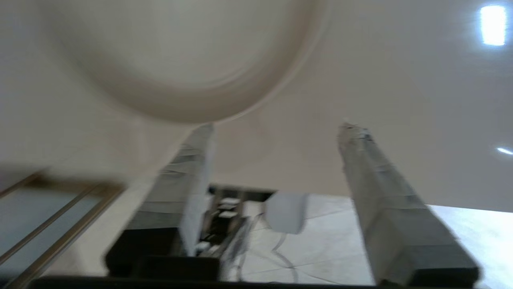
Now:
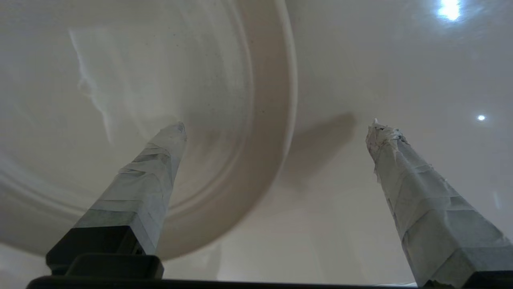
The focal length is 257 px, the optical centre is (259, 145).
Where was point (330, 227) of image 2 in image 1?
[335, 129]
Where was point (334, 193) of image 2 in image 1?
[343, 97]
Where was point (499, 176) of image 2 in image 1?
[482, 103]
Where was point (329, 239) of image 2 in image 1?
[333, 140]
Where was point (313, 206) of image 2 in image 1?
[325, 107]
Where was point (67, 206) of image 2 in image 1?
[135, 77]
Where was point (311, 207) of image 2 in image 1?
[323, 107]
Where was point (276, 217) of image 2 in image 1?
[293, 112]
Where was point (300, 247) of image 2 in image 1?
[308, 144]
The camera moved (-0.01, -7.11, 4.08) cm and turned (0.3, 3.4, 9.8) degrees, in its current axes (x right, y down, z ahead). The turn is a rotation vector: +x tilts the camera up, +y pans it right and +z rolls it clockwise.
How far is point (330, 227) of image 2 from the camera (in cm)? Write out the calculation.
In image 1: (335, 129)
Lens distortion: small
Corrected for the turn = (335, 129) rotated by (-0.3, -3.4, -9.8) degrees = (315, 119)
Parallax in y = 119 − 227 = -108 px
Pixels from centre = 119 − 145 = -26 px
Depth = (focal length × move down − pixels from centre × move ahead) / parallax = (257 × (-7.11) − (-26) × 4.08) / (-108) = (-1827.27 − (-106.08)) / (-108) = -1721.19 / (-108) = 15.9 cm
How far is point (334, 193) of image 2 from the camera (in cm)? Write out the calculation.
In image 1: (343, 97)
Lens distortion: small
Corrected for the turn = (343, 97) rotated by (-0.3, -3.4, -9.8) degrees = (317, 87)
Parallax in y = 87 − 193 = -106 px
Pixels from centre = 87 − 145 = -58 px
Depth = (focal length × move down − pixels from centre × move ahead) / parallax = (257 × (-7.11) − (-58) × 4.08) / (-106) = (-1827.27 − (-236.64)) / (-106) = -1590.63 / (-106) = 15.0 cm
